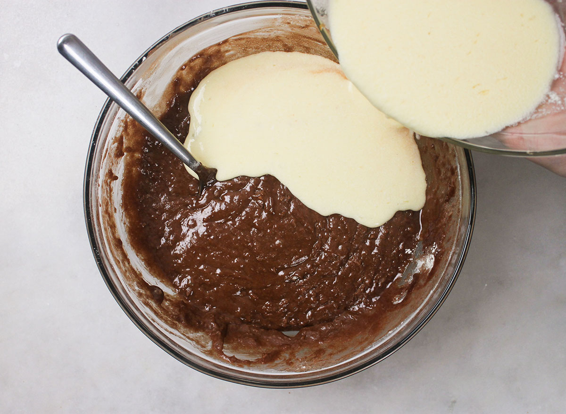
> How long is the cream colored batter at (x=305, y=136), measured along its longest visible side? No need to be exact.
0.16 m
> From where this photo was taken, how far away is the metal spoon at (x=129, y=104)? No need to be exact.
0.32 m
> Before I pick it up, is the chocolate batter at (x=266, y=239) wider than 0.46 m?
no
